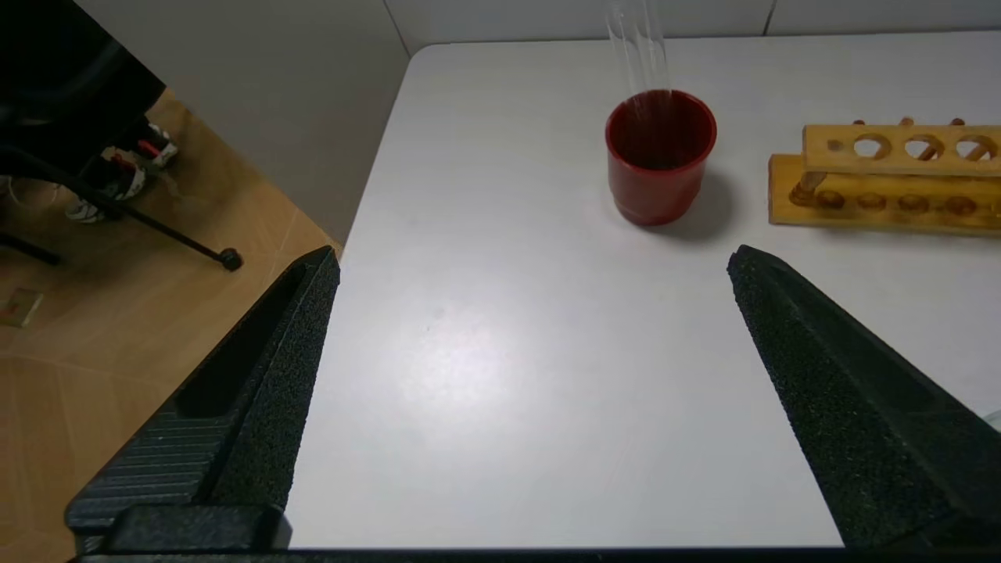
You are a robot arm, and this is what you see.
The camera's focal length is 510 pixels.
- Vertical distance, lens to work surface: 42 centimetres
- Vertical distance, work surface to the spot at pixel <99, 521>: 36 centimetres
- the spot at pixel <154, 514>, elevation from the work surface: 36 centimetres
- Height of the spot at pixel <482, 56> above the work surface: 0 centimetres
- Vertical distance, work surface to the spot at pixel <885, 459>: 33 centimetres
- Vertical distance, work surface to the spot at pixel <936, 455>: 33 centimetres
